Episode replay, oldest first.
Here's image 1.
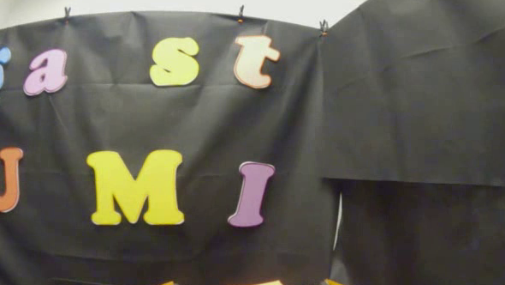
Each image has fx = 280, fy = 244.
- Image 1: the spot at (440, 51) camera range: 57.8 cm
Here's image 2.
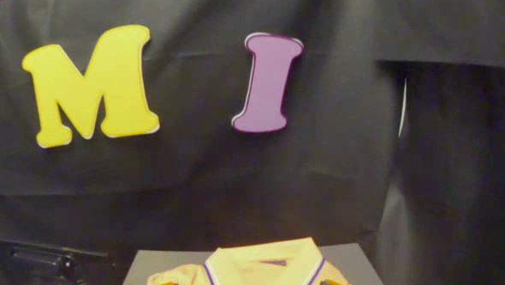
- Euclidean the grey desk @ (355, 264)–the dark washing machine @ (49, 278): 53.5 cm
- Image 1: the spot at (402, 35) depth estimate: 71.2 cm
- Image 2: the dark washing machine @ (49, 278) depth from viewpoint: 34.4 cm
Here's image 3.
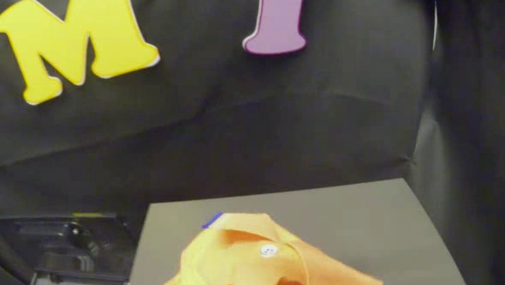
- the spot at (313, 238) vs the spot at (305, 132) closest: the spot at (313, 238)
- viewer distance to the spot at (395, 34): 50.1 cm
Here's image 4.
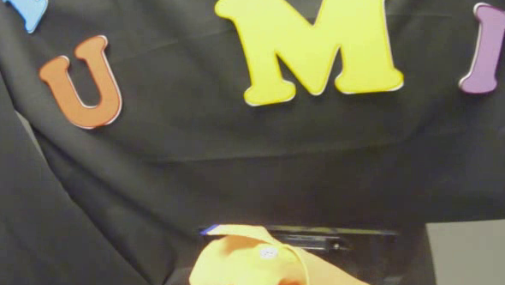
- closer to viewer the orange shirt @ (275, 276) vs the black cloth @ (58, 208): the orange shirt
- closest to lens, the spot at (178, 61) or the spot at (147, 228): the spot at (178, 61)
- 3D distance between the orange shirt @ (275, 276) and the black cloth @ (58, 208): 96.2 cm
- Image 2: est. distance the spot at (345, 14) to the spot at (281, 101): 32.0 cm
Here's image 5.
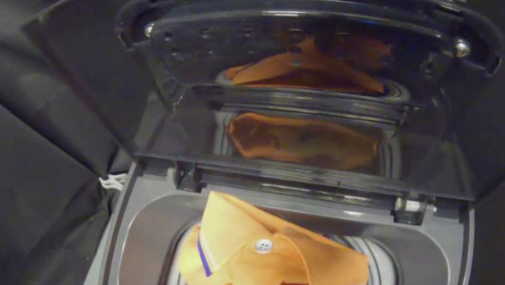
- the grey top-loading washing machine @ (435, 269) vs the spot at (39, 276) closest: the grey top-loading washing machine @ (435, 269)
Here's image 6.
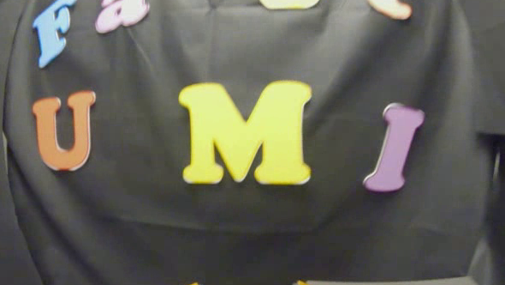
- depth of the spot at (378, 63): 29.4 cm
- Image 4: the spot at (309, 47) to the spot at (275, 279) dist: 53.8 cm
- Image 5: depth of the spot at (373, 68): 12.3 cm
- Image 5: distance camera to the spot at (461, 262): 16.8 cm
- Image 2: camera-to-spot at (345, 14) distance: 61.0 cm
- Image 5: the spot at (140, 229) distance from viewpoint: 25.6 cm
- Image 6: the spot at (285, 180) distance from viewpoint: 33.4 cm
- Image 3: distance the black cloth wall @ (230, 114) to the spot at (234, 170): 18.6 cm
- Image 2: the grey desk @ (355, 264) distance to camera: 33.1 cm
